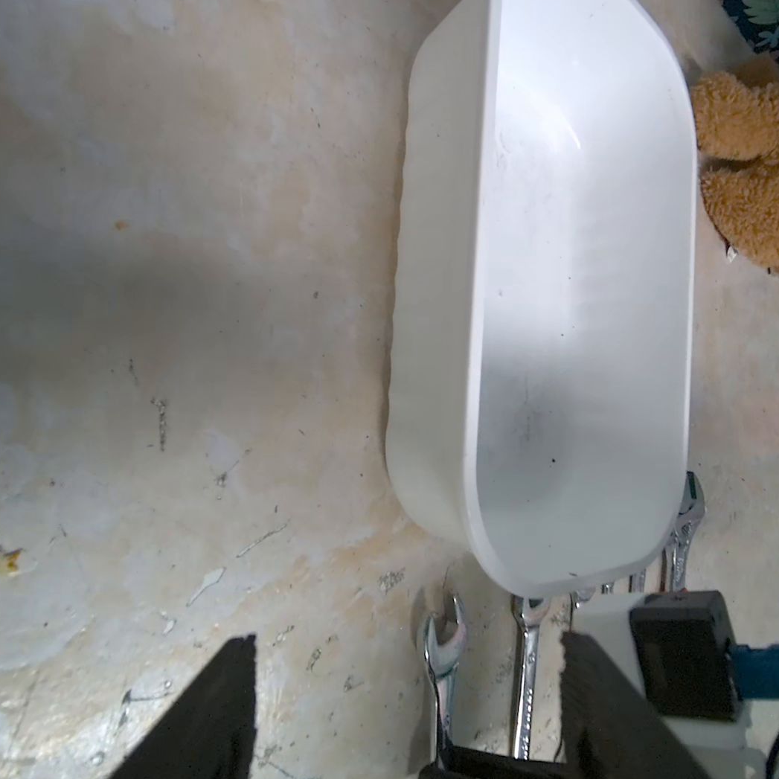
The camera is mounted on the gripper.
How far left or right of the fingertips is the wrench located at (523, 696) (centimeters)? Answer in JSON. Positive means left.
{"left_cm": -5.3}
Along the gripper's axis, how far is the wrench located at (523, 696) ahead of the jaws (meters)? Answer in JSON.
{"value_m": 0.105}
